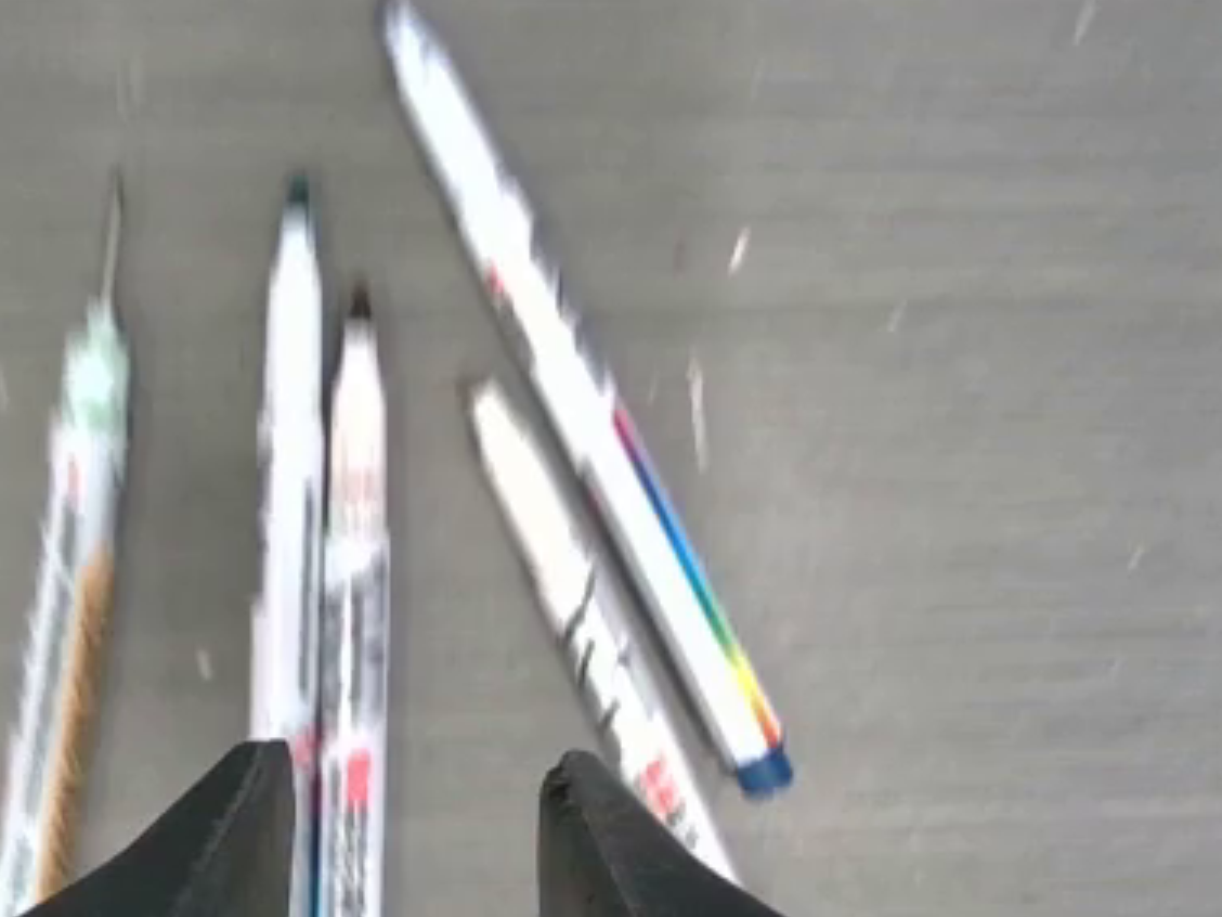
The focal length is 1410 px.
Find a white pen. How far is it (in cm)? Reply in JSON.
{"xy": [589, 421], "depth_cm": 21.5}
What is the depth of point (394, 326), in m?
0.211
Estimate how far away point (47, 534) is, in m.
0.213
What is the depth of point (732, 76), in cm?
20.8
